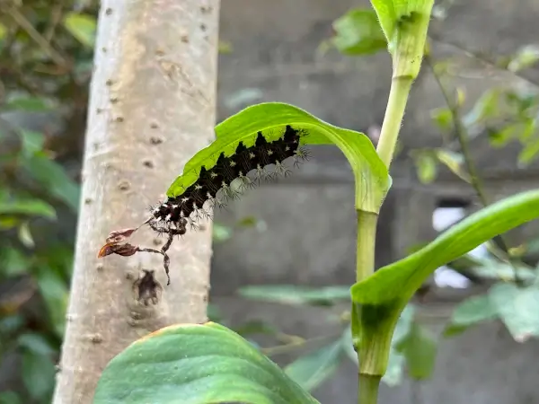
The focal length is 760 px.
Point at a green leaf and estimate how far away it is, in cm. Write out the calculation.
Pixel: (274, 129)
Edges: (197, 153), (382, 162)
Apparent span = √((382 - 197)² + (162 - 153)²) = 185 px
True span ≈ 5.8 cm
Depth = focal length · true span / apparent span = 760 · 5.8 / 185 = 23.8 cm
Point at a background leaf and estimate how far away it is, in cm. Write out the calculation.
Pixel: (296, 294)
Edges: (238, 292), (349, 295)
Apparent span = √((349 - 238)² + (295 - 292)²) = 111 px
True span ≈ 6.9 cm
Depth = focal length · true span / apparent span = 760 · 6.9 / 111 = 47.2 cm
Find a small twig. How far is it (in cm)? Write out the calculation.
Pixel: (468, 157)
Edges: (428, 55), (518, 285)
Apparent span = √((518 - 428)² + (285 - 55)²) = 247 px
True span ≈ 17.3 cm
Depth = focal length · true span / apparent span = 760 · 17.3 / 247 = 53.2 cm
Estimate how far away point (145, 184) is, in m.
0.31
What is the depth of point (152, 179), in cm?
30.7
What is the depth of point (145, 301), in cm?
29.8
